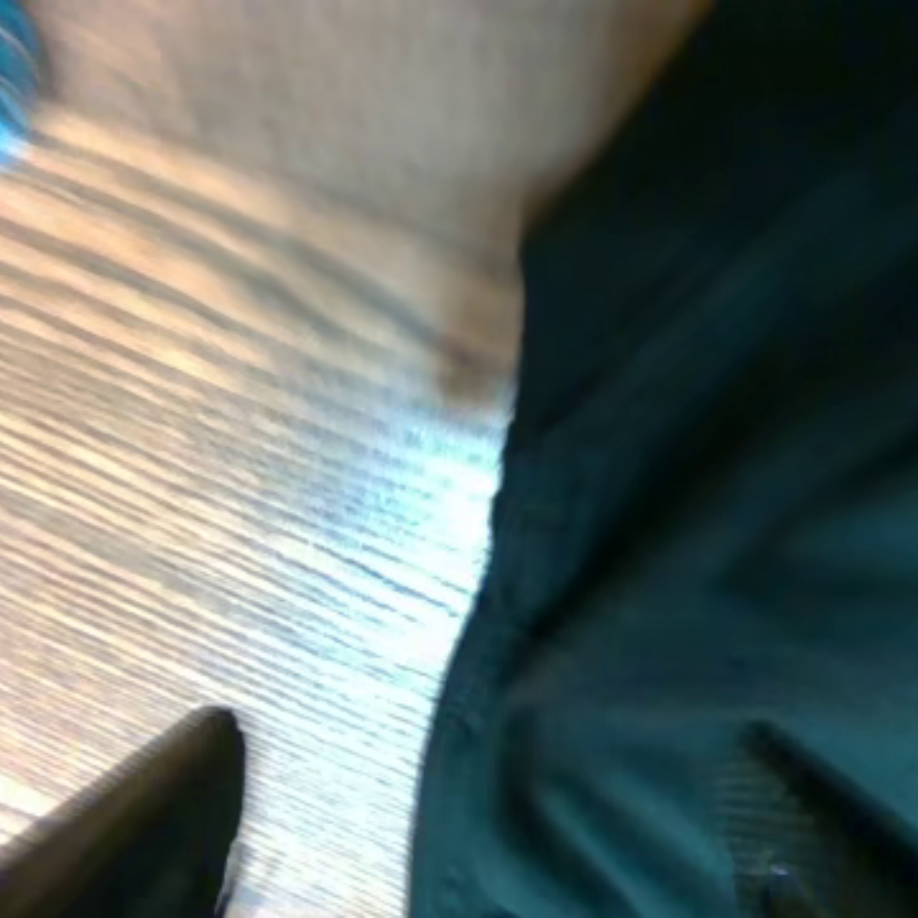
Prompt: Tell me how far into the scene the shirt seen at <896, 437> sits, measured from the camera. [centimetres] No need to be exact.
Response: It's roughly 10 centimeters from the lens.

Prompt: what's the in-plane offset to the shirt seen at <896, 437> from the tool tip's line
[centimetres] No need to be exact.
Response: You'd go 5 centimeters to the right and 3 centimeters up.

